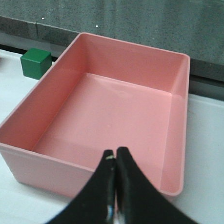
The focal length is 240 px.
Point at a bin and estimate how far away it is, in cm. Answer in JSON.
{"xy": [82, 171], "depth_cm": 28.1}
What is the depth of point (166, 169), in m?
0.376
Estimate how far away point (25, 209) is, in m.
0.338
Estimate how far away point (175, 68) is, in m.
0.520
